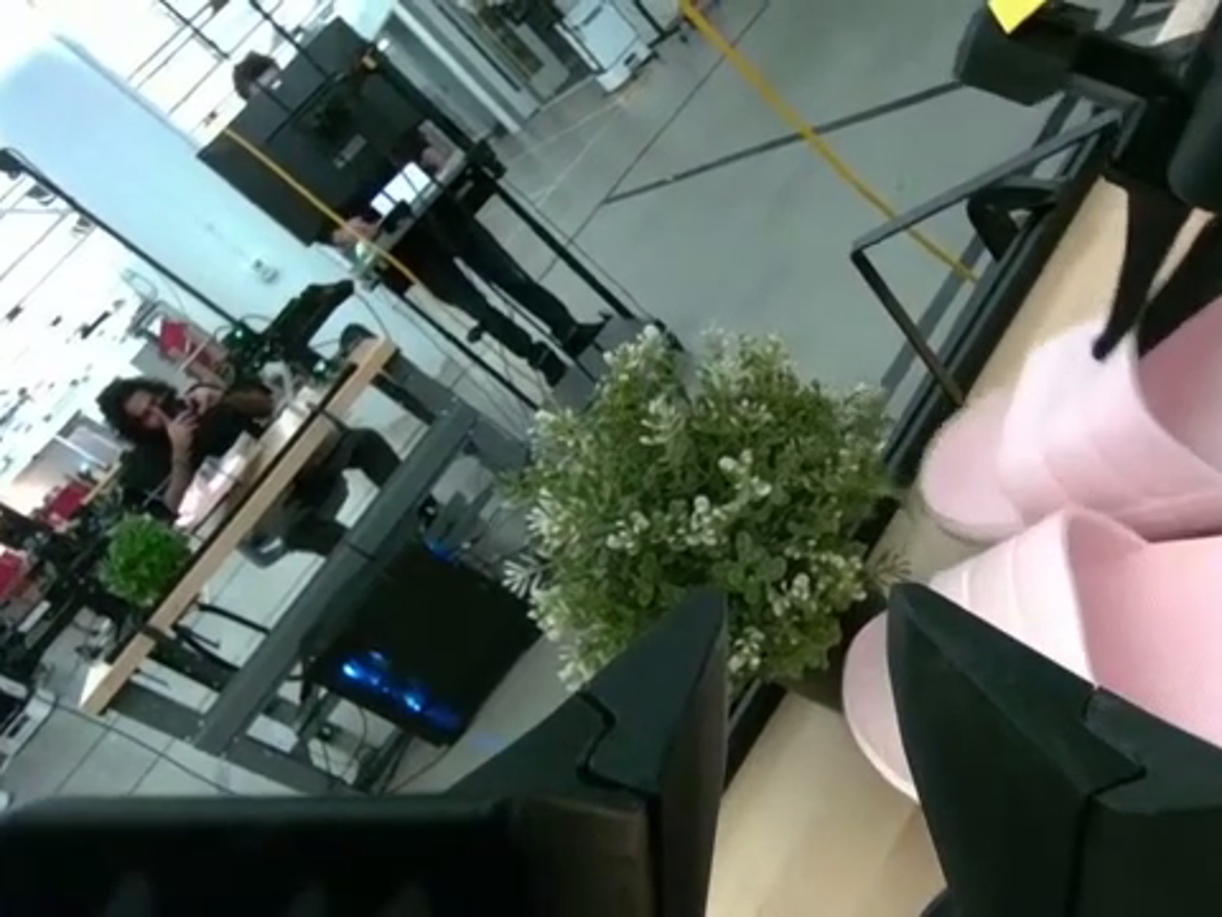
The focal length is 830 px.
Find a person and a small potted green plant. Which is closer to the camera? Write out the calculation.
Person: pixel (159, 419), depth: about 317.6 cm
Small potted green plant: pixel (696, 497), depth: about 33.4 cm
Comparison: 33.4 < 317.6
Closer to the camera: small potted green plant
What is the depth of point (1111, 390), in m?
0.290
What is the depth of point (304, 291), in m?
2.642
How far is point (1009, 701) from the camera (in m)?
0.072
